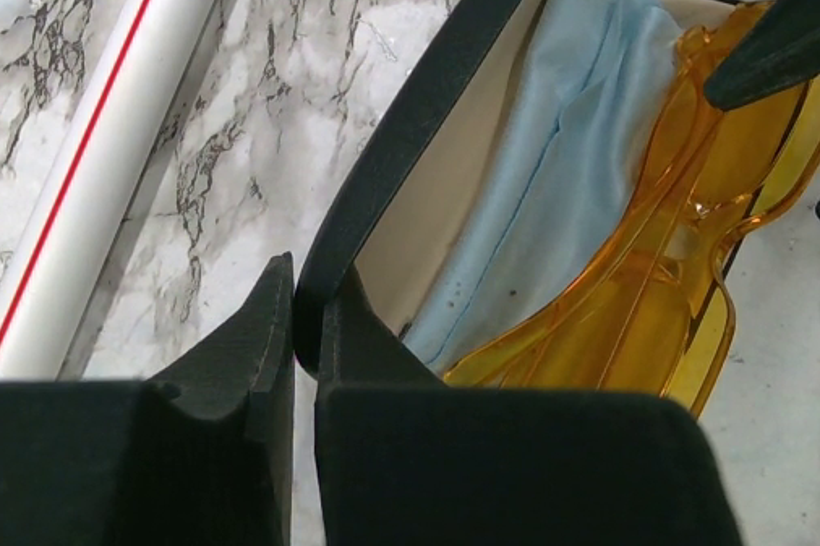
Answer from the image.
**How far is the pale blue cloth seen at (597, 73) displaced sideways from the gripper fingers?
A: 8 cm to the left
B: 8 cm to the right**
B

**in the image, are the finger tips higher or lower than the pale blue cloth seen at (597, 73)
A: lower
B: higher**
A

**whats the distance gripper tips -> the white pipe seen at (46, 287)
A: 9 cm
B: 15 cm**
A

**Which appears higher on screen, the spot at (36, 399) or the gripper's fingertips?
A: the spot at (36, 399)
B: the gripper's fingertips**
B

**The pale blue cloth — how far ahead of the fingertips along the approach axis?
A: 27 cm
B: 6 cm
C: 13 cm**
B

